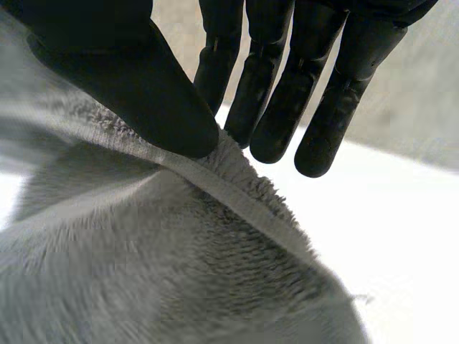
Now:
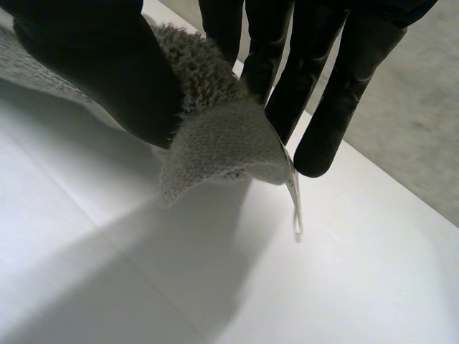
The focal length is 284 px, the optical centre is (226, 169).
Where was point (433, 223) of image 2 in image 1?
out of view
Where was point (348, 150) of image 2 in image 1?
[449, 178]
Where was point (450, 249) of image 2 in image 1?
out of view
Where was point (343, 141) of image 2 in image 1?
[437, 168]
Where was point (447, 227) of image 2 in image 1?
out of view
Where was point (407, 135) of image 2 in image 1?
out of view
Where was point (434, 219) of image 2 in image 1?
out of view
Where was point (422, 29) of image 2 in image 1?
out of view
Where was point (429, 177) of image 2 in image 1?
out of view
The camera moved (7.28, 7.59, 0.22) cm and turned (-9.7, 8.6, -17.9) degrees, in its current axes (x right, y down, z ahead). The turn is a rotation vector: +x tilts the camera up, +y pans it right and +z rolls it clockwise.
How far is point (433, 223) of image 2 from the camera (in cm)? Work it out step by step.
Match in image 1: out of view, so can't triangulate
Depth by eye ≈ 49.7 cm
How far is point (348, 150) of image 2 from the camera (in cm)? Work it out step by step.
Match in image 1: (449, 178)
Lens distortion: small
With the camera's turn undone = (449, 178) rotated by (9.7, -8.6, 17.9) degrees = (381, 187)
Shift in y = 187 − 150 = 37 px
Pixels from centre = 187 − 169 = 18 px
Depth = (focal length × move down − pixels from centre × move ahead) / shift = (284 × 7.59 − 18 × 0.22) / 37 = (2155.56 − 3.96) / 37 = 2151.6 / 37 = 58.2 cm
